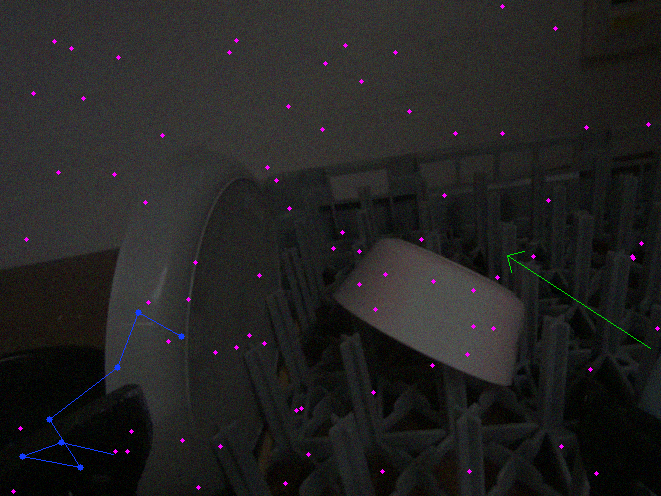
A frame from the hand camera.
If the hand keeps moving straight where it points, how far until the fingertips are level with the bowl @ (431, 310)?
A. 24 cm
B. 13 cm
B. 13 cm
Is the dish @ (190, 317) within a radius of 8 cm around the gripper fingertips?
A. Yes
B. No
B. No
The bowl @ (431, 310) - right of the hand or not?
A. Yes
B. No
A. Yes
